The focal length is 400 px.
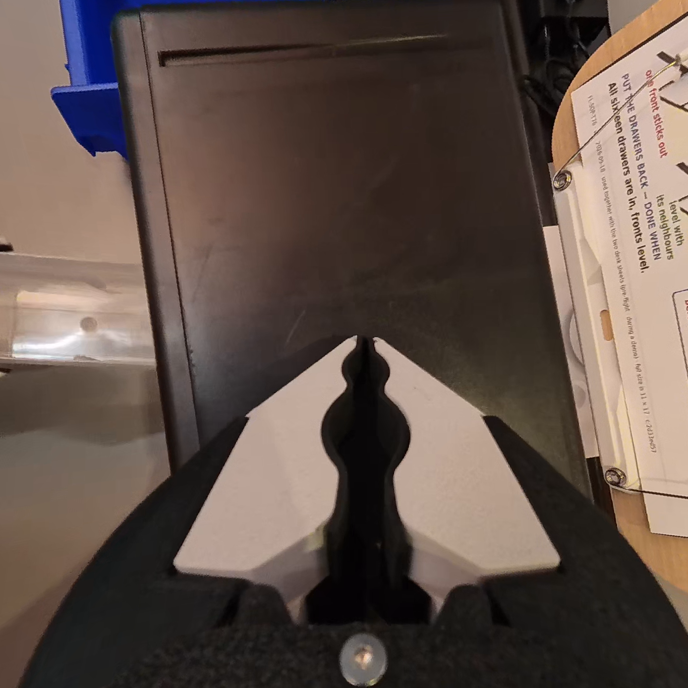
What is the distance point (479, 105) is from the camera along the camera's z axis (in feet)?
0.573

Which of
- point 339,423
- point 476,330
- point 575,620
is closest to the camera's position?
point 575,620

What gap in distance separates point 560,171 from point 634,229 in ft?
0.191

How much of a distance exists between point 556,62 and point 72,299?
475 mm

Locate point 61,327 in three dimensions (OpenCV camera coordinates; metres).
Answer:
(-0.146, -0.006, 0.222)

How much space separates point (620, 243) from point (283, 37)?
213 mm

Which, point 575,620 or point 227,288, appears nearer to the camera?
point 575,620

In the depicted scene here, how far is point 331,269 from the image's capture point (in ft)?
0.526

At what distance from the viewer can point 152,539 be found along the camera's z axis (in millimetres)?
67

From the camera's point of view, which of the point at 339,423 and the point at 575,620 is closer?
the point at 575,620

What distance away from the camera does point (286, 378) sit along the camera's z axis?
153 millimetres

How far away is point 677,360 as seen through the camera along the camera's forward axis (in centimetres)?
21.6

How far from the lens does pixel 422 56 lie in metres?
0.177

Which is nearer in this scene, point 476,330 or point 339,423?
point 339,423

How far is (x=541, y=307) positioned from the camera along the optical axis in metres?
0.160

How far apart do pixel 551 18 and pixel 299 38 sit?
1.196 feet

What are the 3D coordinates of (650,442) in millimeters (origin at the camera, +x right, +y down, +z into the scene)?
(187, 61, 224)

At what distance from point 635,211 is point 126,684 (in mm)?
299

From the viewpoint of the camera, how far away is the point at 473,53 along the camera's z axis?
0.586 ft

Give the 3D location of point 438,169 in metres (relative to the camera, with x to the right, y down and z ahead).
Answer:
(0.040, -0.069, 0.169)

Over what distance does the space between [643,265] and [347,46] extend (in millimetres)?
199

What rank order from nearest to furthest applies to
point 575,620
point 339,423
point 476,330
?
point 575,620 → point 339,423 → point 476,330

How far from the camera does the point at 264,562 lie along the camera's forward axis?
6.2 cm
